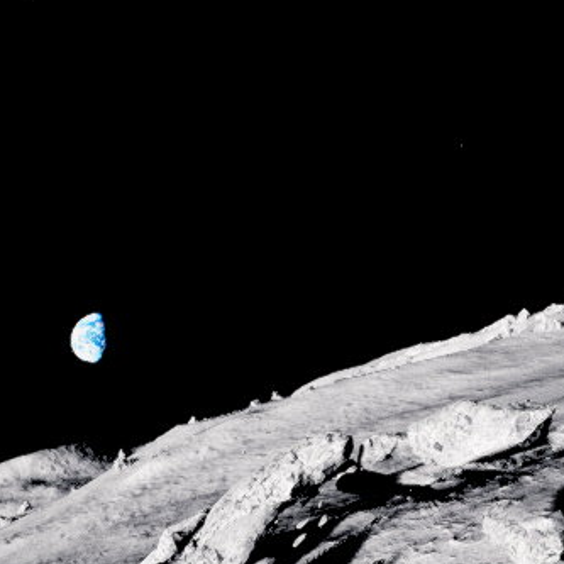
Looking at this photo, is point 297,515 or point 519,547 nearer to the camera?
point 519,547

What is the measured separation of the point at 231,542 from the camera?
5.79 metres

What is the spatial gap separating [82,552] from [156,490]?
20.5 meters

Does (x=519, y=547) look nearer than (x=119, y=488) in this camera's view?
Yes

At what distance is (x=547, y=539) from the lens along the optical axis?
3.03 meters

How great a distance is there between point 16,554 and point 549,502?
6664cm

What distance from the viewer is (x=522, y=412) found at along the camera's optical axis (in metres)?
5.01

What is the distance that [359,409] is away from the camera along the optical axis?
2619 inches

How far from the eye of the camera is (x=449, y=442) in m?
5.60

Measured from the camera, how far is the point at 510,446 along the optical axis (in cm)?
496

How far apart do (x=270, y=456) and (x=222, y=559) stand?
183ft

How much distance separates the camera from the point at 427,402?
5856cm

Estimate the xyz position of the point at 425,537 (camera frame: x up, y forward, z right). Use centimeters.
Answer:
(-254, 497, 142)

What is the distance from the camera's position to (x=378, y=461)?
6382 mm

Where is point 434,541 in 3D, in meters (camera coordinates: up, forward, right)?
(-2.50, 4.81, 1.46)

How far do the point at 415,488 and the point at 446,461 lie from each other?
2.83 metres

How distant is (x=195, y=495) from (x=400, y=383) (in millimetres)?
32726

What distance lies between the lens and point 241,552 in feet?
18.4

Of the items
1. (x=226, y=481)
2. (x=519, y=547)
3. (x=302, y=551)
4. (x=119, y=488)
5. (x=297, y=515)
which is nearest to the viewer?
(x=519, y=547)

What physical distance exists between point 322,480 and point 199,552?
1.59 m

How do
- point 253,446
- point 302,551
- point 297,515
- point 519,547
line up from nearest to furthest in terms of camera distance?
point 519,547 < point 302,551 < point 297,515 < point 253,446

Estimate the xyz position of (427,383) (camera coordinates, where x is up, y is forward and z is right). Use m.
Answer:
(-13.98, 69.02, 19.56)

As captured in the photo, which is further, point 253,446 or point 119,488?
point 119,488
